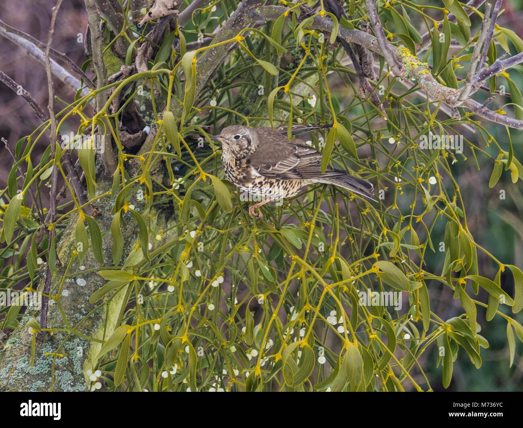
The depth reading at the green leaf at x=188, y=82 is 1.07 m.
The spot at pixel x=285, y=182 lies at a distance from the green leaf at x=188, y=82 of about 0.39 m.
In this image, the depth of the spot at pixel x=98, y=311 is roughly 1.38 m.
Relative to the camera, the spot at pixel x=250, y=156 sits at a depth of 1.41 m.
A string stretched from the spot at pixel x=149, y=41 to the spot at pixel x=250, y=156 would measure 0.27 m.
